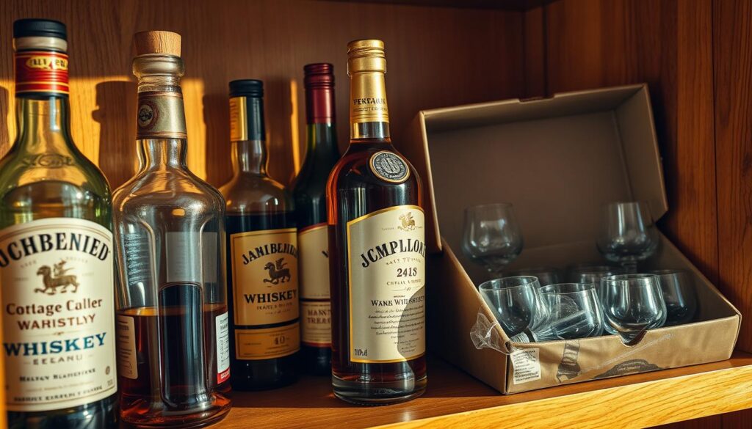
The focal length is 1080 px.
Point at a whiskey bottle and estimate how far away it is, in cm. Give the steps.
Location: (374, 250)
Edge pixels: (369, 39), (380, 403)
Span in the image = √((380 - 369)² + (403 - 39)²) = 364 px
True span ≈ 29.9 cm
Depth = focal length · true span / span in the image = 1080 · 29.9 / 364 = 88.7 cm
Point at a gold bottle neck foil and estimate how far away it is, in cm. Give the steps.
Location: (368, 89)
Edge pixels: (365, 39), (370, 137)
Span in the image = √((370 - 365)² + (137 - 39)²) = 98 px
True span ≈ 8.1 cm
Depth = focal length · true span / span in the image = 1080 · 8.1 / 98 = 89.3 cm
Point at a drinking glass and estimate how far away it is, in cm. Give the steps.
Location: (492, 236)
Edge pixels: (487, 204), (499, 276)
Span in the image = √((499 - 487)² + (276 - 204)²) = 73 px
True span ≈ 6.9 cm
Depth = focal length · true span / span in the image = 1080 · 6.9 / 73 = 102.1 cm
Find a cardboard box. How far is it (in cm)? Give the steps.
Location: (553, 226)
Edge pixels: (480, 105), (631, 370)
Span in the image = √((631 - 480)² + (370 - 105)²) = 305 px
True span ≈ 30.7 cm
Depth = focal length · true span / span in the image = 1080 · 30.7 / 305 = 108.7 cm
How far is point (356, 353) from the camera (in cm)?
88.4
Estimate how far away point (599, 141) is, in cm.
111.2
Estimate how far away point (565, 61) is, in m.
1.16
